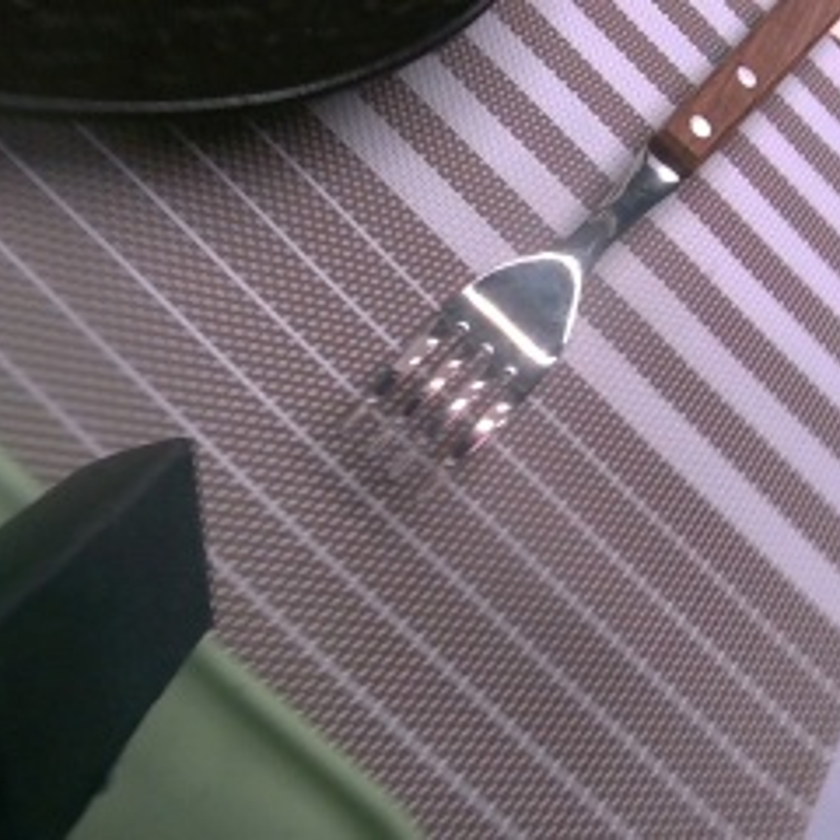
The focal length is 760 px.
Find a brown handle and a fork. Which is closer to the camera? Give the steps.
Brown handle: pixel (747, 92), depth ≈ 19.4 cm
Fork: pixel (477, 358), depth ≈ 15.2 cm
Comparison: 15.2 < 19.4
Answer: fork
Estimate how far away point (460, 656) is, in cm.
13.4
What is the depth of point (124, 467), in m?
0.080
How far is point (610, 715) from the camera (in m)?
0.141
